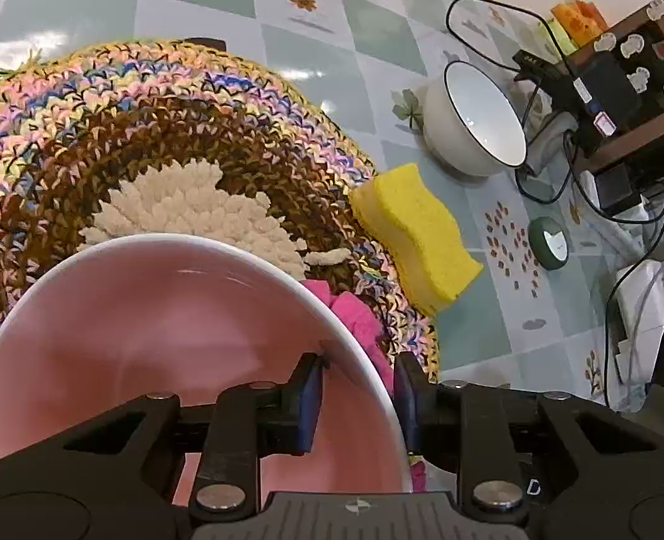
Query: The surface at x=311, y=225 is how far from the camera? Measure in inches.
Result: 12 inches
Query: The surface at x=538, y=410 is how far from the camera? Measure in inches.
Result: 4 inches
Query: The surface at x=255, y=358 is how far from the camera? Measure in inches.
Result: 7 inches
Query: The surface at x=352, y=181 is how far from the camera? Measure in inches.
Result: 13 inches
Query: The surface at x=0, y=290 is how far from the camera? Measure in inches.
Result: 7 inches
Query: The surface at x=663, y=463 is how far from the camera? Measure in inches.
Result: 2 inches
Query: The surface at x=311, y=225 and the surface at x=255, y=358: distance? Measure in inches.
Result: 6 inches
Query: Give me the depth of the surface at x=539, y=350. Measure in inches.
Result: 16 inches
